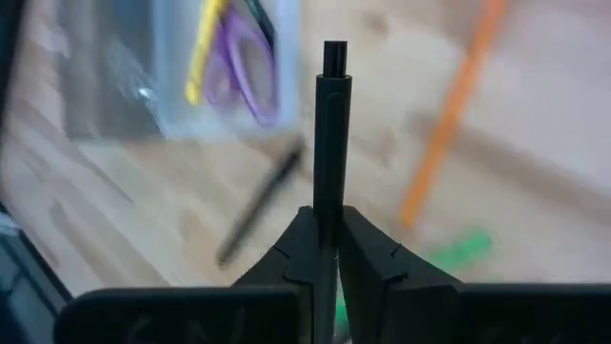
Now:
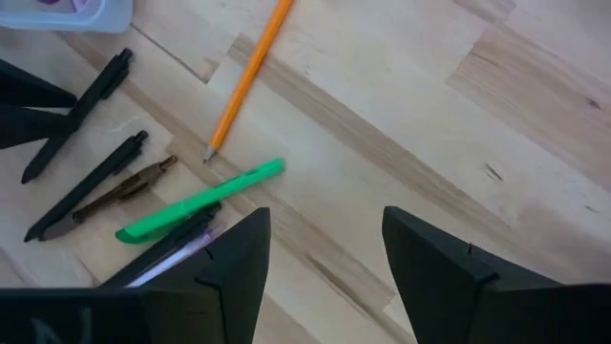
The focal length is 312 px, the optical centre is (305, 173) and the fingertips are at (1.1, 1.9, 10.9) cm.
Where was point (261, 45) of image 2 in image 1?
[444, 115]
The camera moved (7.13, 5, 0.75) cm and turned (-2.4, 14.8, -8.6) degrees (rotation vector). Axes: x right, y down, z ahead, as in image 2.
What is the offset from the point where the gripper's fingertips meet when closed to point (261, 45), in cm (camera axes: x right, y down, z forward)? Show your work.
Same point in image 1: (444, 115)
Lens distortion: small
Corrected for the turn = (444, 115) rotated by (2.4, -14.8, 8.6) degrees = (364, 121)
Shift in x = 364 - 261 = 103 px
Pixels from centre = 364 - 305 = 59 px
Depth = (focal length * move right - pixels from centre * move ahead) / shift = (312 * 7.13 - 59 * 0.75) / 103 = (2224.56 - 44.25) / 103 = 2180.31 / 103 = 21.2 cm
Right of the camera = (x - centre x) * depth / focal length = (261 - 305) * 21.2 / 312 = -3.0 cm
Down from the camera = (y - centre y) * depth / focal length = (45 - 173) * 21.2 / 312 = -8.7 cm
From the fingertips = (right, down, depth) - fingertips = (-3.0, -8.7, 21.2) - (1.1, 1.9, 10.9) = (-4.1, -10.6, 10.3) cm
Between the fingers? no
